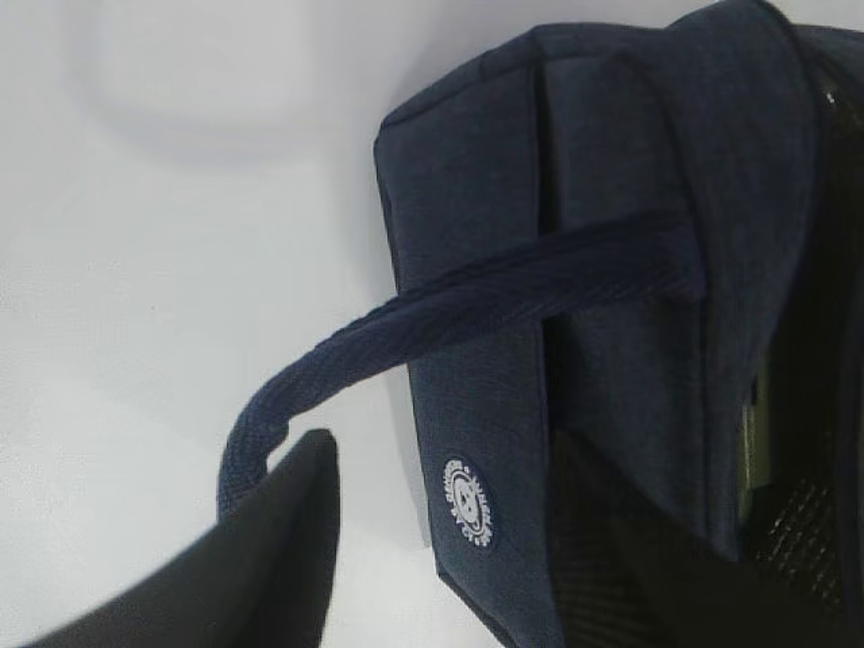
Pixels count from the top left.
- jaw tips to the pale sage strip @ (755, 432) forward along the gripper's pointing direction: 114 mm
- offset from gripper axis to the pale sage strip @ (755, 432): right: 115 mm; down: 57 mm
